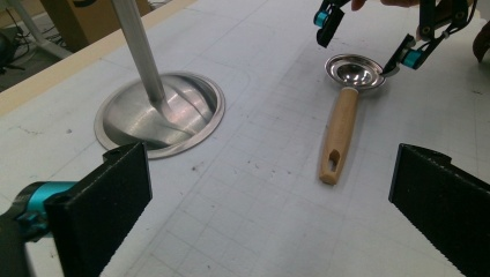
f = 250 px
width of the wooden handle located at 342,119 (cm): 2.2
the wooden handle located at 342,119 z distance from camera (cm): 25.9
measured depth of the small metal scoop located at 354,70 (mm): 328
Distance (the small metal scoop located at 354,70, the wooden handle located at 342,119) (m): 0.107
